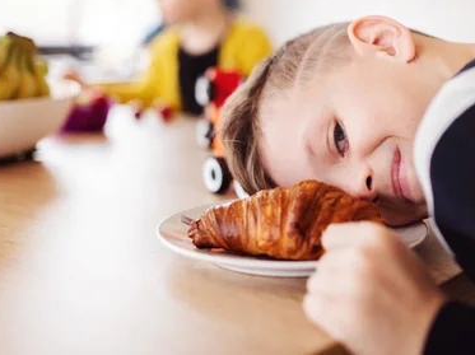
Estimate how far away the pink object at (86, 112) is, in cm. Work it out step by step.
Edges: (60, 131), (109, 100)
Actual span ≈ 11.2 cm
Span in pixels = √((109 − 60)² + (131 − 100)²) = 58 px
Focal length ≈ 680 px
Depth = focal length × actual span / span in pixels = 680 × 11.2 / 58 = 131.3 cm
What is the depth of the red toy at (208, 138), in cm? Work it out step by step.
Edges: (220, 68), (208, 191)
Actual span ≈ 20.9 cm
Span in pixels = √((220 − 208)² + (191 − 68)²) = 124 px
Depth = focal length × actual span / span in pixels = 680 × 20.9 / 124 = 114.6 cm
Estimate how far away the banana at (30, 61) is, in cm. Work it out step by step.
Edges: (11, 31), (21, 98)
Actual span ≈ 10.7 cm
Span in pixels = √((21 − 11)² + (98 − 31)²) = 68 px
Depth = focal length × actual span / span in pixels = 680 × 10.7 / 68 = 107.0 cm
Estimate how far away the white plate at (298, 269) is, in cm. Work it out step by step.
Edges: (159, 223), (417, 245)
Actual span ≈ 20.3 cm
Span in pixels = √((417 − 159)² + (245 − 223)²) = 259 px
Depth = focal length × actual span / span in pixels = 680 × 20.3 / 259 = 53.3 cm
